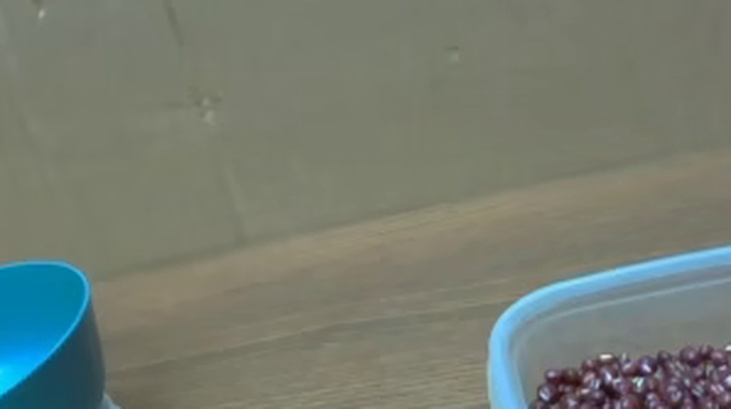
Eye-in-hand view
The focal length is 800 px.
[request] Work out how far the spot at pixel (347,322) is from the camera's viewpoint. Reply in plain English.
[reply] Measured from the camera, the spot at pixel (347,322) is 19.7 inches away.
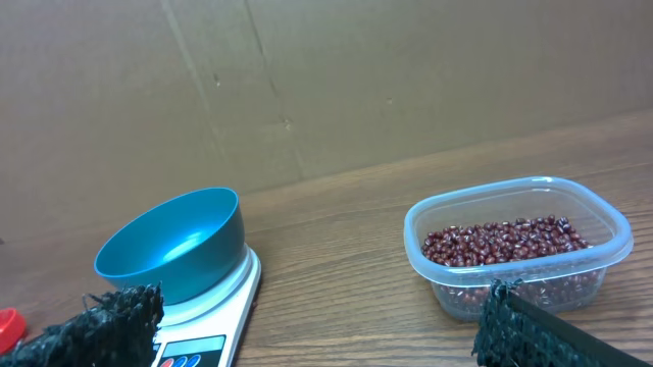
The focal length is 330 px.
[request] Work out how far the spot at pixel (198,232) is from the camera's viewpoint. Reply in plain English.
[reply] Measured from the camera, the spot at pixel (198,232) is 18.0 inches away.
